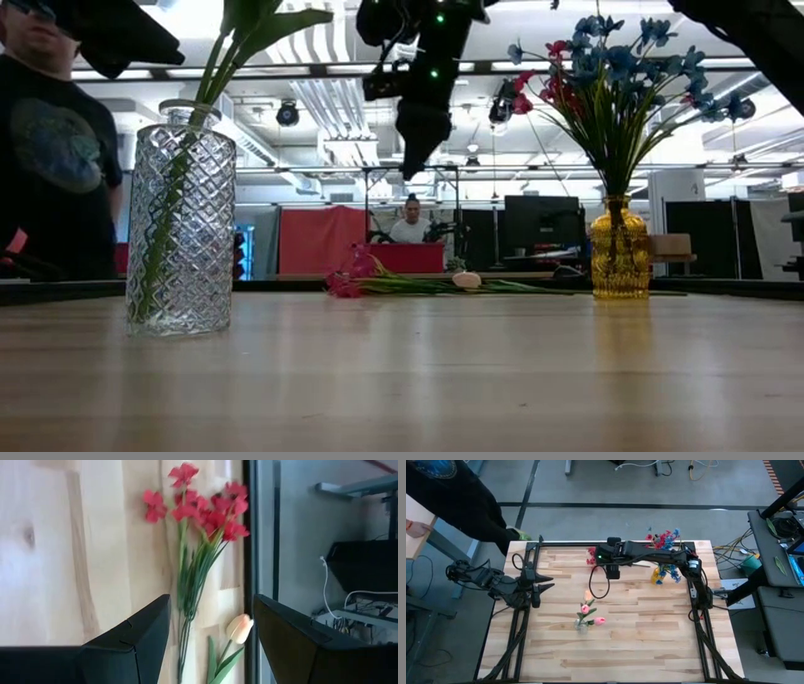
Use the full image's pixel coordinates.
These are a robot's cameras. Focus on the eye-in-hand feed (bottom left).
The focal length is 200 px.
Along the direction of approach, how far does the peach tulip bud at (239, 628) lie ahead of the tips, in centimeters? About 16.0 cm, forward only.
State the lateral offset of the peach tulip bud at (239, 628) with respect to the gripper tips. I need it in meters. Around 0.053 m right.
